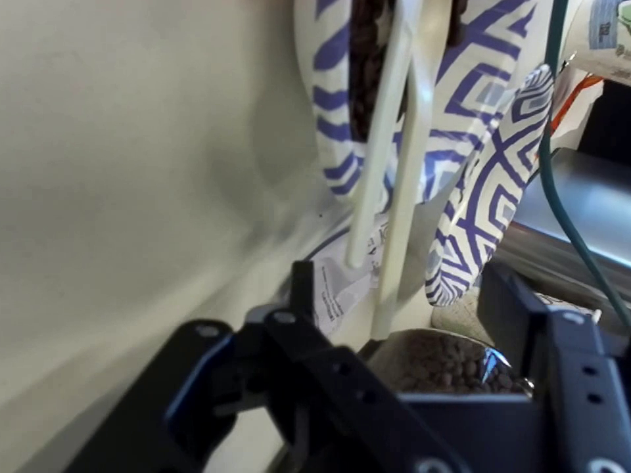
What's the distance to the point at [588, 58] from the camera position?
A) 16.4 inches
B) 5.2 inches
C) 3.0 inches
D) 9.3 inches
Answer: A
What's the distance to the point at [2, 400] from the camera position?
A) 7.6 inches
B) 4.8 inches
Answer: B
What's the distance to the point at [574, 371] from the camera position?
A) 3.7 inches
B) 2.4 inches
Answer: A
